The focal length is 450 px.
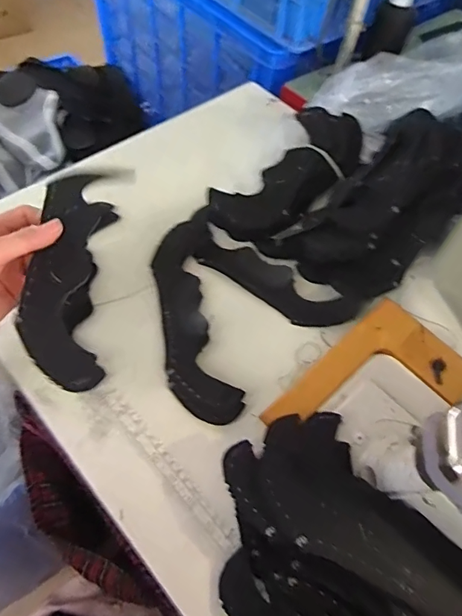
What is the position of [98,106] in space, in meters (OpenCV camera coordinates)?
(-0.352, -0.537, 1.184)

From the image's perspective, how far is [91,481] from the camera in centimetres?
39.6

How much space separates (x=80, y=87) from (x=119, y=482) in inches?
43.26

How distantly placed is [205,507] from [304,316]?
0.221m

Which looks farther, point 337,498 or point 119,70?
point 119,70

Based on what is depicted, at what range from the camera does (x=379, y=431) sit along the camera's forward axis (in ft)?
1.326

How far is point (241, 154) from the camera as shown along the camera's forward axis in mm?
579

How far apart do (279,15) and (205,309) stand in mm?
518

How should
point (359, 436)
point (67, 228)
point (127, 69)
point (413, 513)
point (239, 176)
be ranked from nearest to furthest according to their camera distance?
1. point (413, 513)
2. point (67, 228)
3. point (359, 436)
4. point (239, 176)
5. point (127, 69)

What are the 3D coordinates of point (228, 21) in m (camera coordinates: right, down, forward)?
(-0.005, -0.534, 0.829)

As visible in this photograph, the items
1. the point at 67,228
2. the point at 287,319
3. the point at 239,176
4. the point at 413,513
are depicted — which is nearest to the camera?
the point at 413,513

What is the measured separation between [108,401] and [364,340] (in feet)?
0.860

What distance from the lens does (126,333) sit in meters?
0.468

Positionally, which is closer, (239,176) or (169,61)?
(239,176)

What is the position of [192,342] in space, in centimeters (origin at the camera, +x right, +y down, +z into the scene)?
(-3.8, 3.5, 44.7)

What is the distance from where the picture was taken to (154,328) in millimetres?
470

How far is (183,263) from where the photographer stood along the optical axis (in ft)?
1.696

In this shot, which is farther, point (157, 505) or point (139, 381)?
point (139, 381)

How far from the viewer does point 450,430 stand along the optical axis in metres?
0.245

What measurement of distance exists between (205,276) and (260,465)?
0.775 feet

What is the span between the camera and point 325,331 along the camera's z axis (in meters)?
0.489

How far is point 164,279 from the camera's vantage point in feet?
1.651

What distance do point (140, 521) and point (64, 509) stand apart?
0.145m
